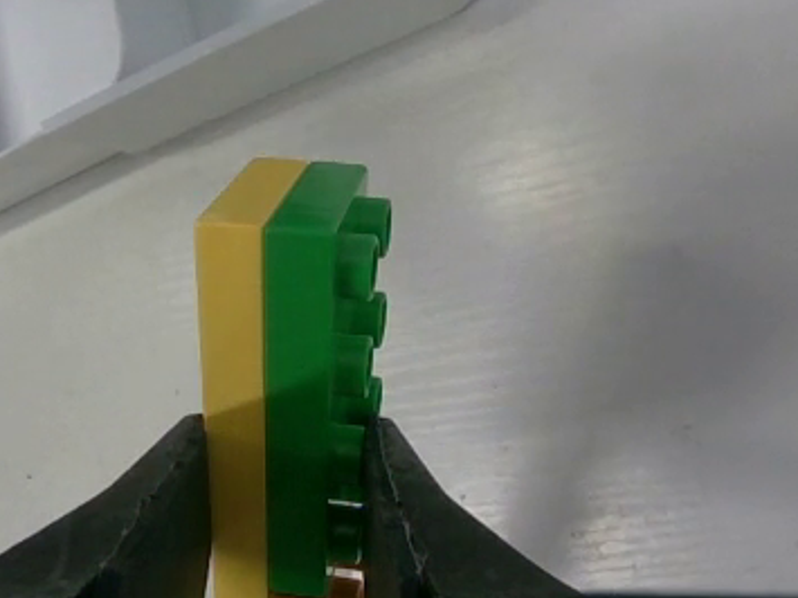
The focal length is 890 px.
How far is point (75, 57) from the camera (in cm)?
31.2
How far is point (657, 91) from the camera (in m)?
0.22
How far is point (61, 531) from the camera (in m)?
0.10
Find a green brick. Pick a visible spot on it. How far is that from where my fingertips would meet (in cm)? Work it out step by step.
Where the fingertips would meet: pixel (288, 440), depth: about 14.9 cm
Green brick: pixel (329, 234), depth: about 11.9 cm
Ahead = object depth - fingertip depth = 11.9 - 14.9 = -3.0 cm
Right of the fingertips: about 0.7 cm
Down from the fingertips: about -3.1 cm
Straight-line distance = sqrt(ahead^2 + right^2 + down^2) = sqrt((-3.0)^2 + 0.7^2 + (-3.1)^2) = 4.4 cm
